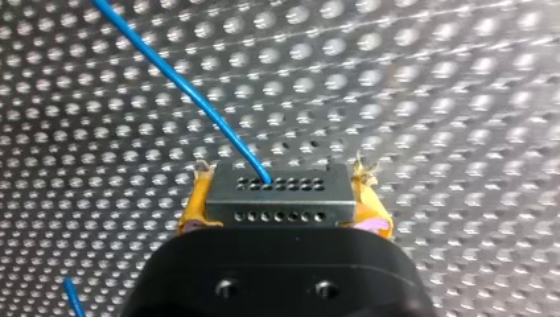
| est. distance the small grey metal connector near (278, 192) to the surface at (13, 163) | 31 centimetres |
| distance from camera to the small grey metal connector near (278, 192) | 12 centimetres |
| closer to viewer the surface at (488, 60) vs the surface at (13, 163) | the surface at (488, 60) |
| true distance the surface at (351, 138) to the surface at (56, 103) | 22 centimetres |
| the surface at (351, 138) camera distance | 25 centimetres |
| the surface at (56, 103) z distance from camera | 30 centimetres |
